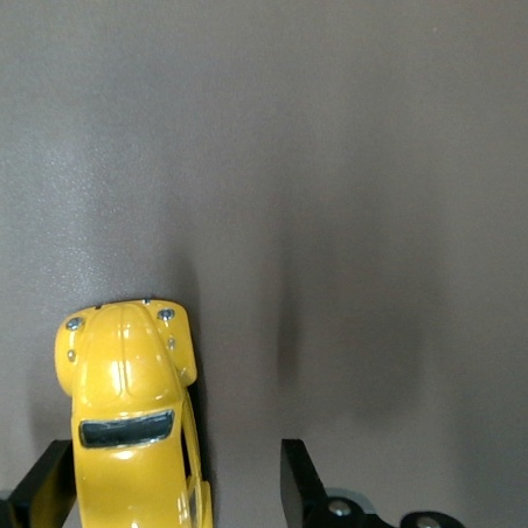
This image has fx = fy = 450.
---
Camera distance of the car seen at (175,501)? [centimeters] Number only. 14.0
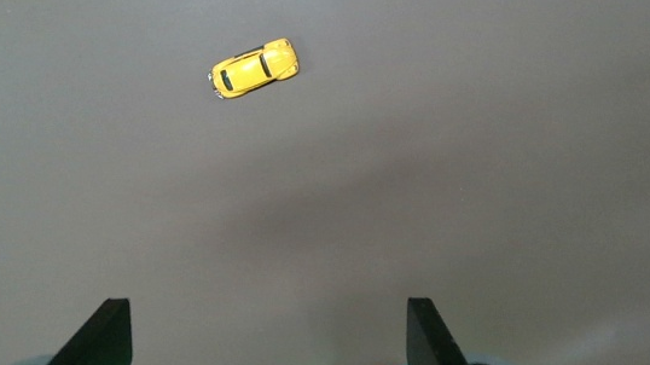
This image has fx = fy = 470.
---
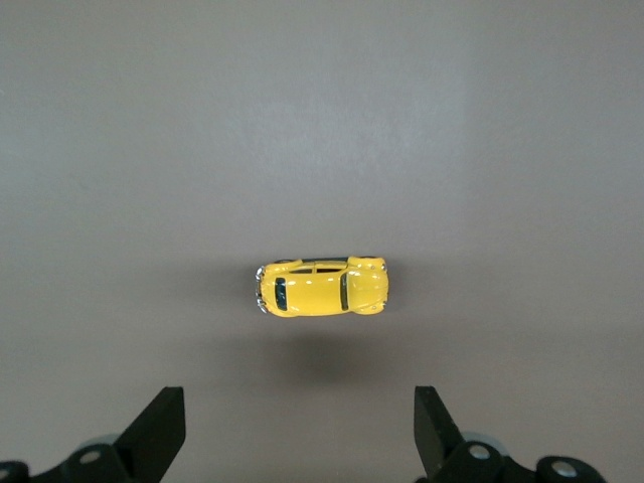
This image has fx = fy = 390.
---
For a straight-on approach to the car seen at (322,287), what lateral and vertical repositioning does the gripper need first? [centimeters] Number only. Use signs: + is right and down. (+0.8, -1.9)
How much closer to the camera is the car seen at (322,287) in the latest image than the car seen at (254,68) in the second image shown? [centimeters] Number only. 25.9
